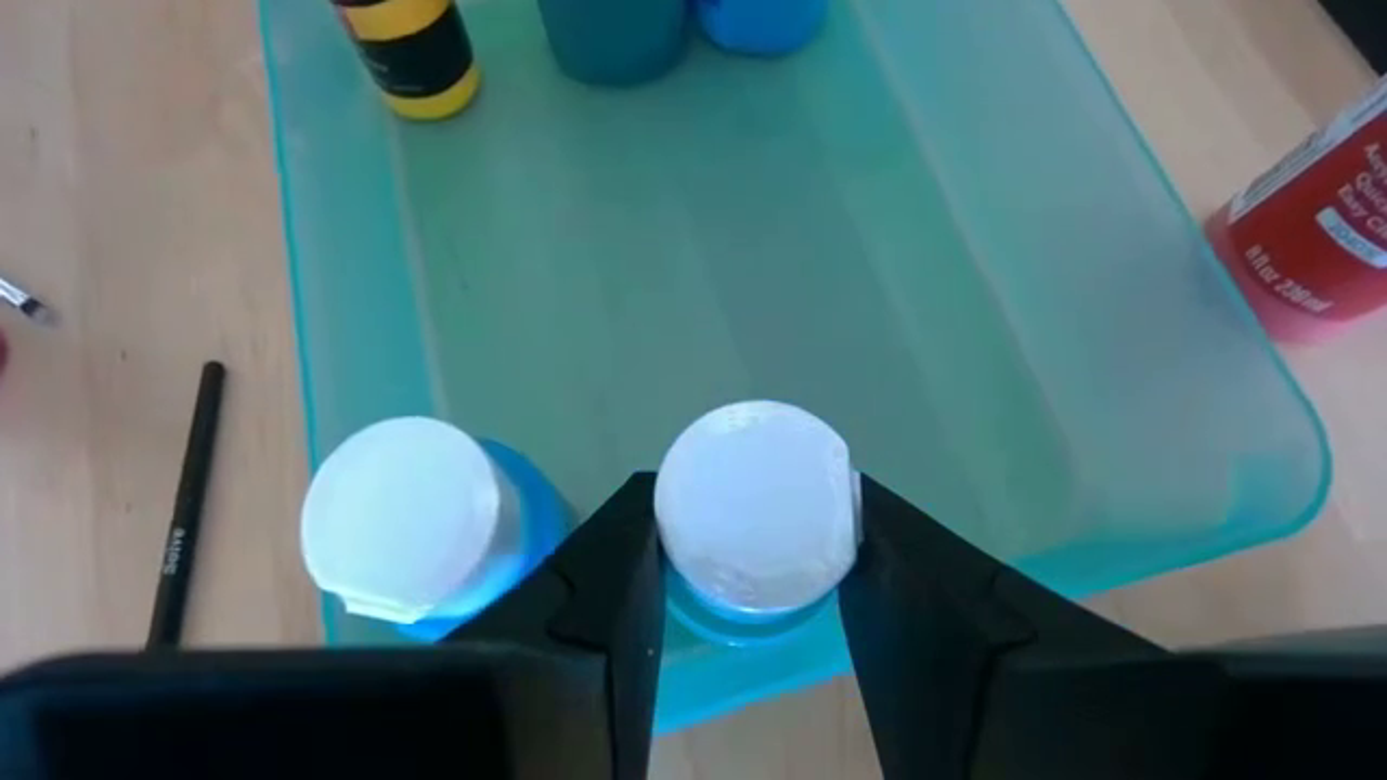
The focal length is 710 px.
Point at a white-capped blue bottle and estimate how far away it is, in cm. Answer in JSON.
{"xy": [750, 521], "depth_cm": 8.6}
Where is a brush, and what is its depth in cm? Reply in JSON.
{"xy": [187, 510], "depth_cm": 19.1}
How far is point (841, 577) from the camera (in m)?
0.09
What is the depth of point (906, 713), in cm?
7.7
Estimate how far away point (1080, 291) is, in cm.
21.3
